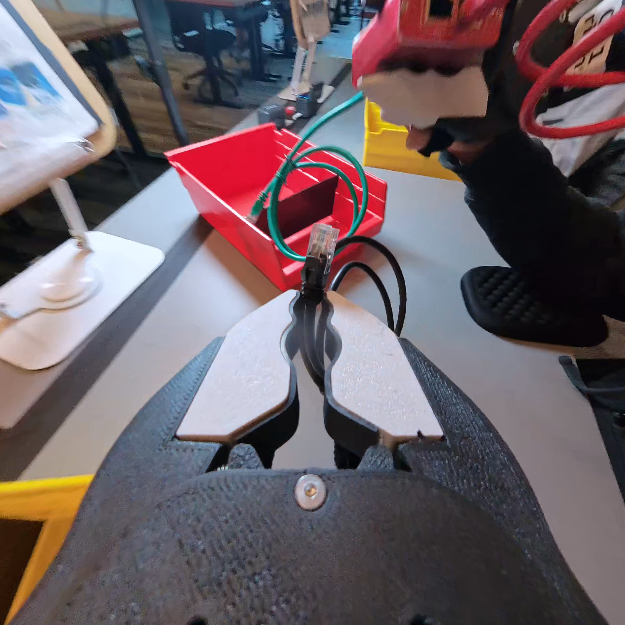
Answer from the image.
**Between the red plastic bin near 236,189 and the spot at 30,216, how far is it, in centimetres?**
191 centimetres.

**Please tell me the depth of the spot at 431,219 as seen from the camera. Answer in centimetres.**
51 centimetres.

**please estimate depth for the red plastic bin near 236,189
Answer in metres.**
0.53 metres.

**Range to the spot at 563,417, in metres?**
0.30 metres.

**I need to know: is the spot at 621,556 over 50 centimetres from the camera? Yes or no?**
No.

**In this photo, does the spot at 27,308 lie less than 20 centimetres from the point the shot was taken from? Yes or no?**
No.

